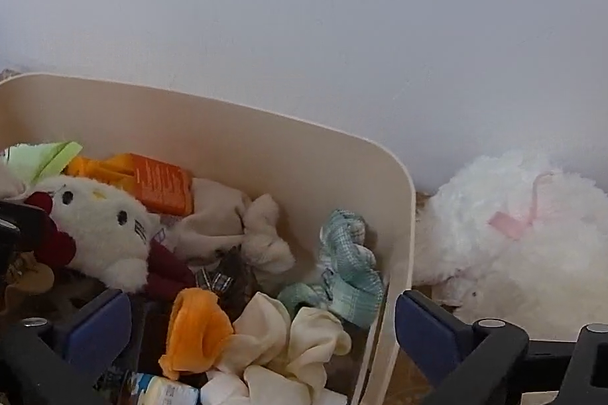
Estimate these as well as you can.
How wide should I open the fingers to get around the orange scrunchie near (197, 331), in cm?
2.8 cm
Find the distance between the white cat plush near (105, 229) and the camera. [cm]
20.7 cm
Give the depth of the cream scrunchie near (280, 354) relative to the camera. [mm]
209 mm
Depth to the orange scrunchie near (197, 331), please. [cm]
20.0 cm
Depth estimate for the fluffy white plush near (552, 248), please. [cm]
22.4 cm
